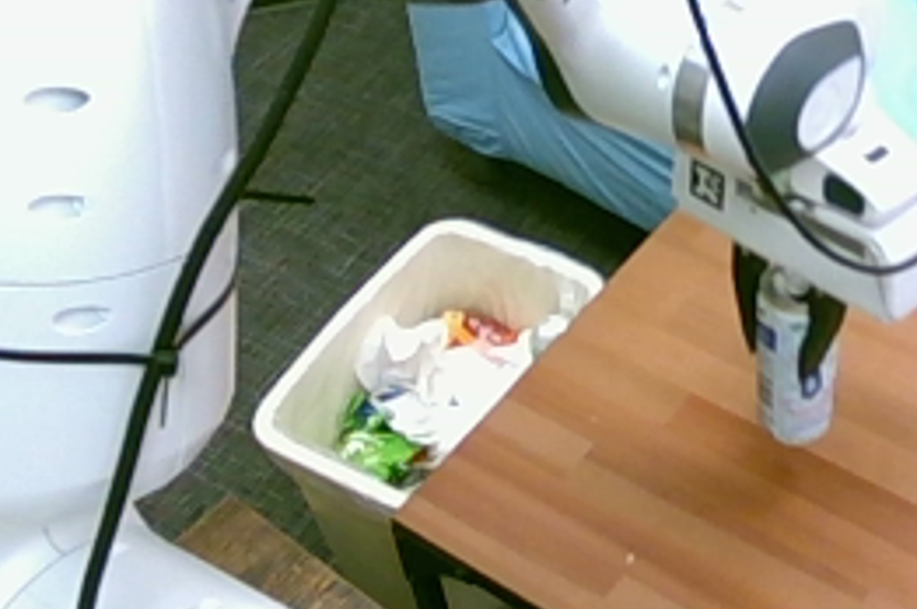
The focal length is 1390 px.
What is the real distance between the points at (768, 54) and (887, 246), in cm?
17.3
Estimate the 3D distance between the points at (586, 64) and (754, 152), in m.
0.109
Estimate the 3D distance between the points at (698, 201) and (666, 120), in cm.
20.9
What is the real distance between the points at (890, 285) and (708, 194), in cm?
16.0
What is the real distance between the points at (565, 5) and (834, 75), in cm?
15.1
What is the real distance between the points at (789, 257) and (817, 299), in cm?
3.6
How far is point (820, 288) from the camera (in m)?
0.935
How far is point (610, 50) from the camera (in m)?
0.774
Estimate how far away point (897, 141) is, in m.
0.871
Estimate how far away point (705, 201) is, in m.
0.973
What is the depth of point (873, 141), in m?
0.865
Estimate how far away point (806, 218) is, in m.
0.908
